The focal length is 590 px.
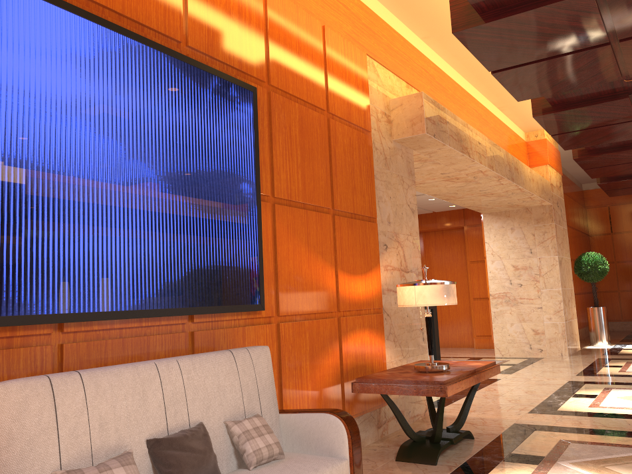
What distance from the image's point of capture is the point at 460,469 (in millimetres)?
4038

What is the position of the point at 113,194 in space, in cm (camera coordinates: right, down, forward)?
(-96, -20, 279)

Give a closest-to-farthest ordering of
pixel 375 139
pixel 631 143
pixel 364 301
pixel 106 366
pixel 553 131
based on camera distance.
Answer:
1. pixel 106 366
2. pixel 364 301
3. pixel 375 139
4. pixel 553 131
5. pixel 631 143

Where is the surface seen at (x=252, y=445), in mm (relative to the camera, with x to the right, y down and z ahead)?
(-301, 989, 2829)

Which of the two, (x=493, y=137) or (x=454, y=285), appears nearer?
(x=454, y=285)

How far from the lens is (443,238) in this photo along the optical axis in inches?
539

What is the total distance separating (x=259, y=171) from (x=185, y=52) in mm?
857

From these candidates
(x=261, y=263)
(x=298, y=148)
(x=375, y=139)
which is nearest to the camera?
(x=261, y=263)

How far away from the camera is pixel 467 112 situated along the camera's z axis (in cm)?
812

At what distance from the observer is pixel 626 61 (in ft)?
18.2

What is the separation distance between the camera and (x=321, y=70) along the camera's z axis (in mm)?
4713

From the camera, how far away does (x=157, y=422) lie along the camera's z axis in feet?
8.42

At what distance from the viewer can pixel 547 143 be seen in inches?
433

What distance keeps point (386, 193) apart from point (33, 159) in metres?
3.68

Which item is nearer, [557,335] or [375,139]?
[375,139]

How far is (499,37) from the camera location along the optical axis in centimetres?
489

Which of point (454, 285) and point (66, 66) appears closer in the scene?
point (66, 66)

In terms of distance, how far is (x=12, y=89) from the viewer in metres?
2.40

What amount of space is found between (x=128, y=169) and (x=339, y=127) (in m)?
2.37

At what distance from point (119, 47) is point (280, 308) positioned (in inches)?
74.6

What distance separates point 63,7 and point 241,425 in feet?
6.98

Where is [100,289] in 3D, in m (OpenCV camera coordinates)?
(-0.98, 0.24, 2.68)

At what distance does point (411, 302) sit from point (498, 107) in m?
6.25
